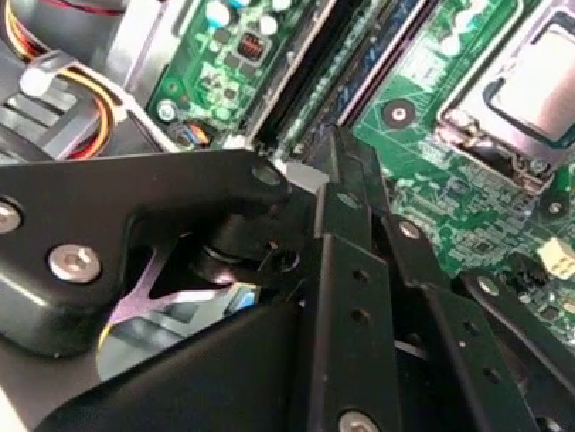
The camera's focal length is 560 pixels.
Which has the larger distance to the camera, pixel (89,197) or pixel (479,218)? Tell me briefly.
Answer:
The farther one is pixel (479,218).
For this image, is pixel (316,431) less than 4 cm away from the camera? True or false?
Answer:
false
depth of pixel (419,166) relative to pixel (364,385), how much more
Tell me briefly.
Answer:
Depth difference is 14.3 cm.
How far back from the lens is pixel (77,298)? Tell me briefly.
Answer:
Close to 7.1 cm.
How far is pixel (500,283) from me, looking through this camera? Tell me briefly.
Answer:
12.7 cm, roughly.
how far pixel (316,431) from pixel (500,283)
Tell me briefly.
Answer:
Estimated: 7.8 cm.
